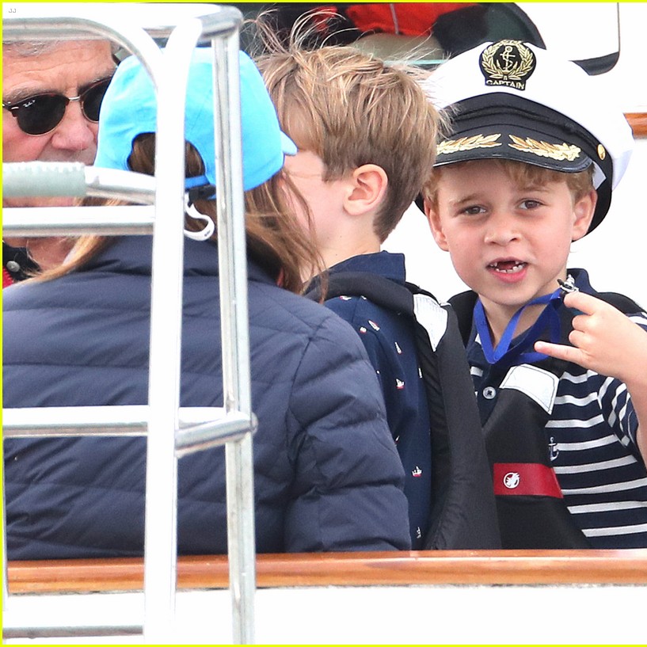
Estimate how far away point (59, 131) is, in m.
16.111
